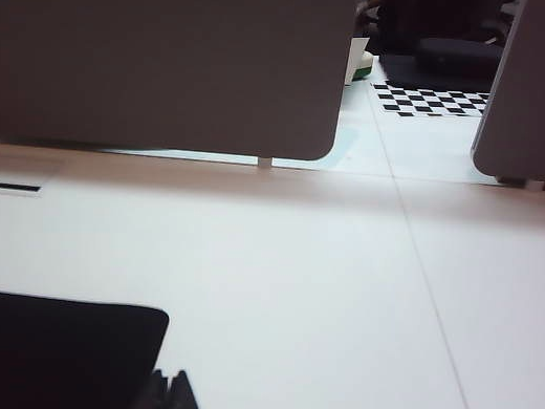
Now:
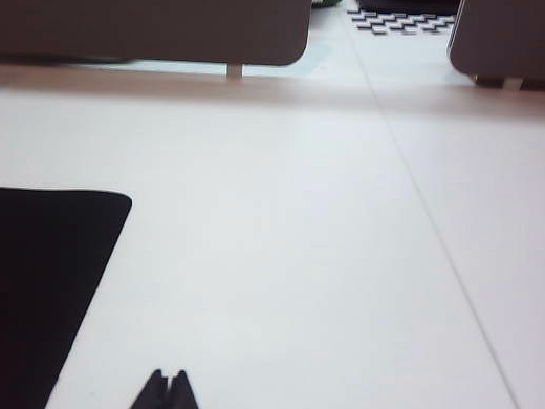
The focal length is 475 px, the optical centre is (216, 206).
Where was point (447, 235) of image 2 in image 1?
[463, 370]
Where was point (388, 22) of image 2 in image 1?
[414, 100]
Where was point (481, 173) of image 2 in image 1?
[499, 294]
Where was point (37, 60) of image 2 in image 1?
[82, 143]
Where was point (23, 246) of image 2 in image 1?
[72, 369]
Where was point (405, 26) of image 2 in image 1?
[430, 106]
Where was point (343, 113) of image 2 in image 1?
[367, 215]
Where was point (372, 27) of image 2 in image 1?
[398, 106]
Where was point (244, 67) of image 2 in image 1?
[274, 159]
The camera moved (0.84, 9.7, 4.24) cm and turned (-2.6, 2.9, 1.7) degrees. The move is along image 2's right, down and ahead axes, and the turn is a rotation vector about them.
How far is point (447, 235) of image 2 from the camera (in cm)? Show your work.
In image 1: (463, 370)
Lens distortion: small
Corrected for the turn = (463, 370) rotated by (2.6, -2.9, -1.7) degrees = (434, 336)
Shift in y = 336 - 235 = 101 px
Pixels from centre = 336 - 206 = 130 px
Depth = (focal length * move down - pixels from centre * move ahead) / shift = (475 * 9.7 - 130 * 4.24) / 101 = (4607.5 - 551.2) / 101 = 4056.3 / 101 = 40.2 cm
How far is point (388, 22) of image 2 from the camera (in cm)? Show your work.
In image 1: (414, 100)
Lens distortion: small
Corrected for the turn = (414, 100) rotated by (2.6, -2.9, -1.7) degrees = (385, 74)
Shift in y = 74 - 22 = 52 px
Pixels from centre = 74 - 206 = -132 px
Depth = (focal length * move down - pixels from centre * move ahead) / shift = (475 * 9.7 - (-132) * 4.24) / 52 = (4607.5 - (-559.68)) / 52 = 5167.18 / 52 = 99.4 cm
